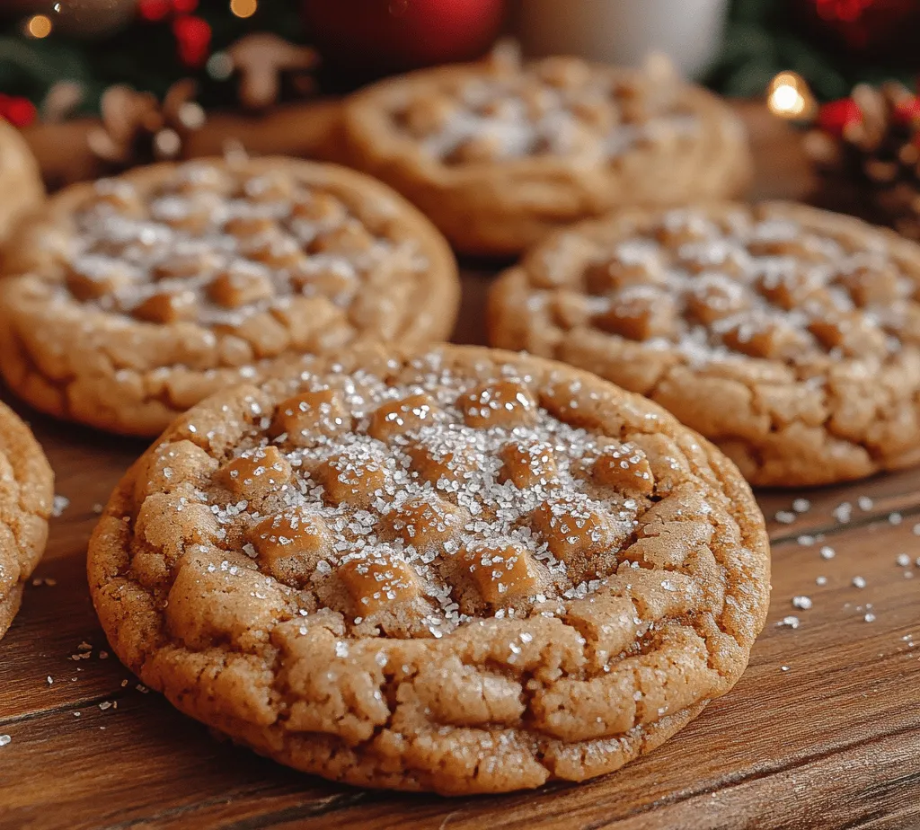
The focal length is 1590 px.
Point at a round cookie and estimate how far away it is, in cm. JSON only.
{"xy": [433, 571], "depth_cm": 21.0}
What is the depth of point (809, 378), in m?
0.255
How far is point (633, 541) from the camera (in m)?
0.216
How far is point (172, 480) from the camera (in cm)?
22.0
